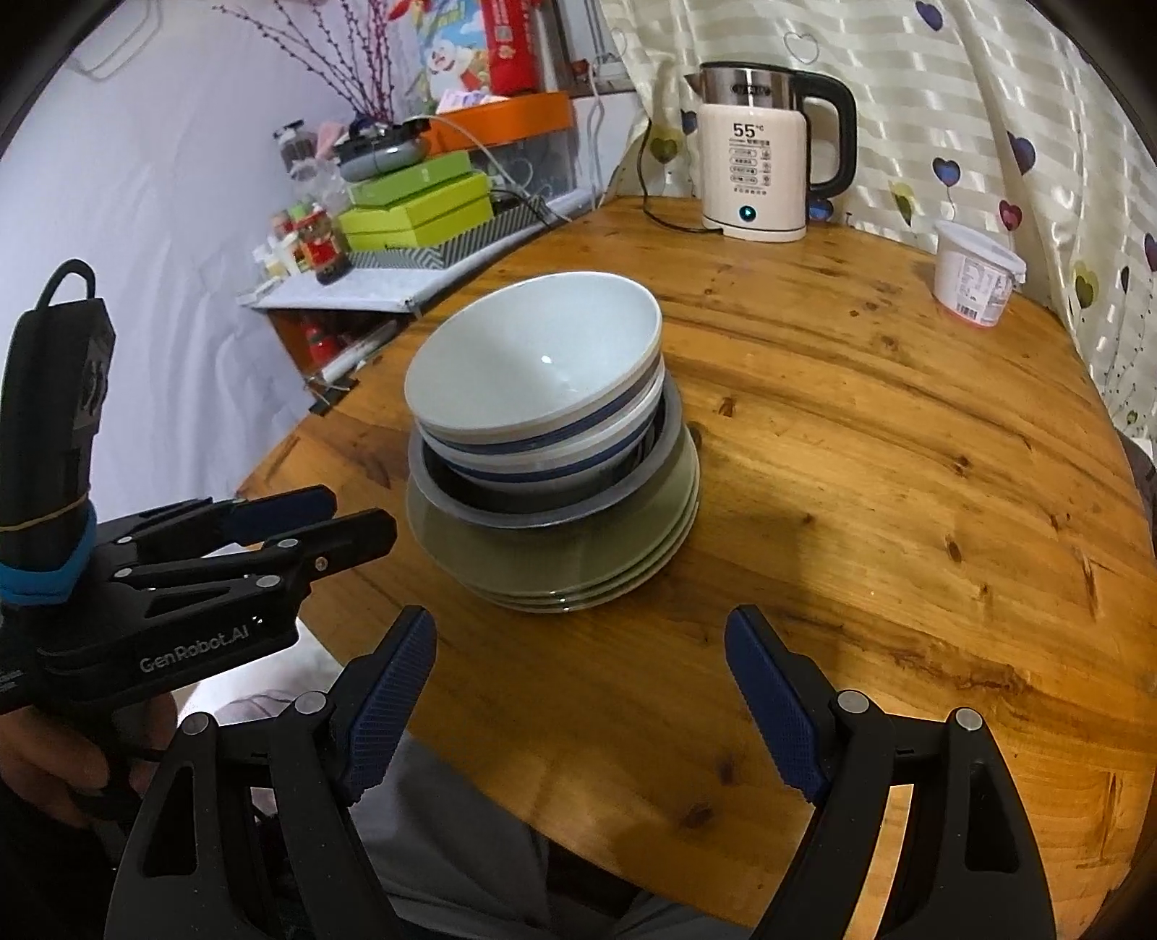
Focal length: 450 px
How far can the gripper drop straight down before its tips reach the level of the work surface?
I'd estimate 7.0 centimeters.
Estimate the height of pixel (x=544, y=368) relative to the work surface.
Its height is 7.3 centimeters.
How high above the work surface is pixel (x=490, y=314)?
Its height is 9.5 centimeters.
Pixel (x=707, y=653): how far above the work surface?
Its height is 0.0 centimeters.
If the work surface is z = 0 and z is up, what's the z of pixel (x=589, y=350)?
Its height is 8.0 centimeters.
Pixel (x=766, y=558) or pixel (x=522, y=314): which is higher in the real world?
Pixel (x=522, y=314) is higher.
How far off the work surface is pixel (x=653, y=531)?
It's 3.3 centimeters up.
